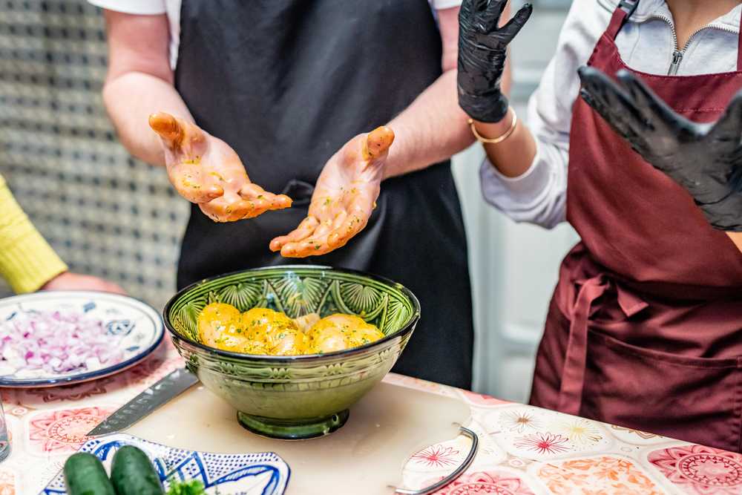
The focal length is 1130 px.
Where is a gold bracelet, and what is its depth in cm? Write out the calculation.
Pixel: (495, 139)
Opposite edges: (474, 136), (517, 123)
Size in pixels = sqrt((517 - 474)^2 + (136 - 123)^2) = 45 px
Real size: about 6.1 cm
Distance = focal length * real size / size in pixels = 1130 * 6.1 / 45 = 153.2 cm
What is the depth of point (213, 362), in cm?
113.1
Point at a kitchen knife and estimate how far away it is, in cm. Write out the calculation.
Pixel: (147, 401)
Opposite edges: (88, 436), (193, 373)
Size in pixels = sqrt((193 - 88)^2 + (436 - 373)^2) = 122 px
Real size: about 13.6 cm
Distance = focal length * real size / size in pixels = 1130 * 13.6 / 122 = 126.0 cm
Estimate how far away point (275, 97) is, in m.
1.53
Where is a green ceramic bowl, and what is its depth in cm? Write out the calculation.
Pixel: (294, 377)
Opposite edges: (181, 355), (410, 335)
Size in pixels = sqrt((410 - 181)^2 + (355 - 335)^2) = 230 px
Real size: about 24.1 cm
Distance = focal length * real size / size in pixels = 1130 * 24.1 / 230 = 118.4 cm
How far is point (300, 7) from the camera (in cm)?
150.4
